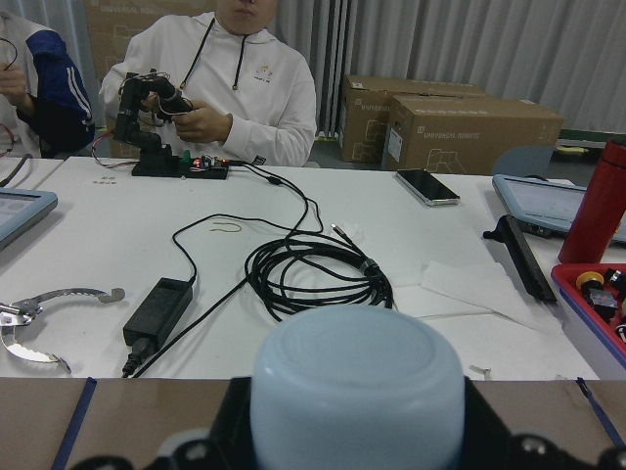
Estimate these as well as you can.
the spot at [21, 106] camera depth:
1.106 metres.
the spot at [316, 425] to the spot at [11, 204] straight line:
0.845 metres.
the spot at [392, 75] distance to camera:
3.147 metres.
